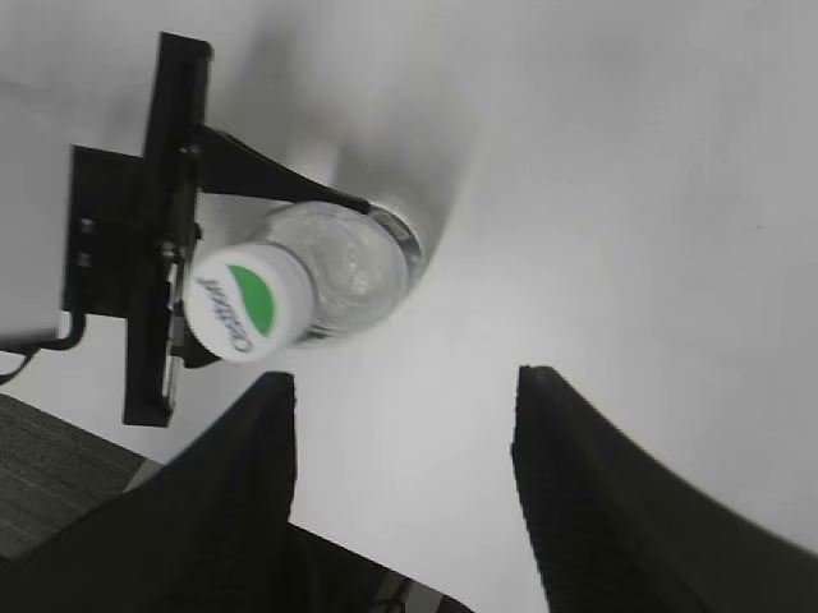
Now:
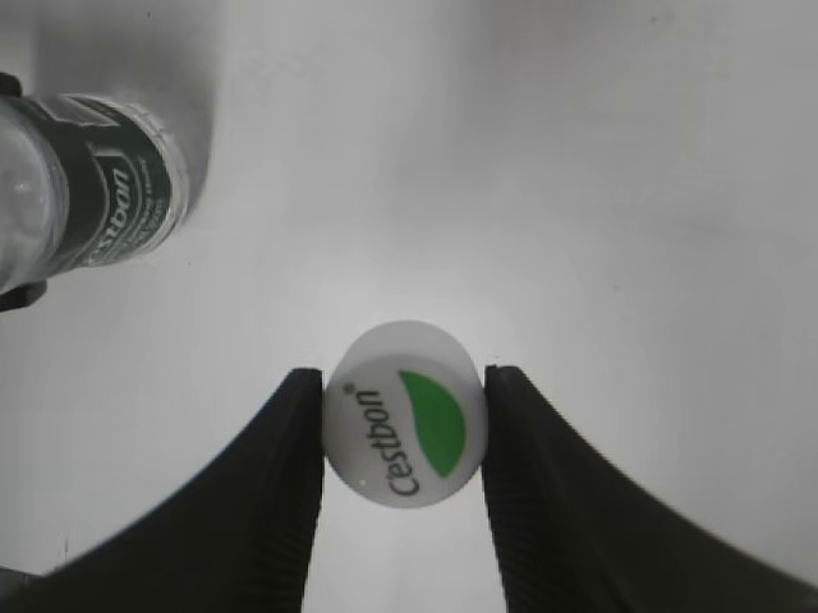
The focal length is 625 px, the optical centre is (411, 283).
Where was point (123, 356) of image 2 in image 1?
[338, 358]
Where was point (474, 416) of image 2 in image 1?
moved
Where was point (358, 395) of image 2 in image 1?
moved
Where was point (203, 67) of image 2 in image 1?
[446, 194]
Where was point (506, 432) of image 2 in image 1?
on the gripper
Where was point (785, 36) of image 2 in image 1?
out of view
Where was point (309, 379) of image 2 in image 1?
on the gripper
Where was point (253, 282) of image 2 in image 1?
[438, 330]
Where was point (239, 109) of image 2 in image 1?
[461, 223]
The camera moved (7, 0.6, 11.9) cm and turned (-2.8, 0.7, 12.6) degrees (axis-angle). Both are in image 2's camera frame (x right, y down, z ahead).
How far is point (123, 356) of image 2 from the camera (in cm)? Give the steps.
Match in image 1: (338, 358)
Lens distortion: small
With the camera's turn undone = (338, 358) rotated by (2.8, -0.7, -12.6) degrees = (345, 342)
Parallax in x = 345 − 123 = 222 px
Pixels from centre = 345 − 411 = -66 px
Depth = (focal length × move right − pixels from centre × move ahead) ÷ parallax = (625 × 7 − (-66) × 11.9) ÷ 222 = (4375 − (-785.4)) ÷ 222 = 5160.4 ÷ 222 = 23.2 cm
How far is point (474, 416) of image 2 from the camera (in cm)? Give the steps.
Match in image 1: it moved, so can't triangulate
Depth ≈ 10.6 cm
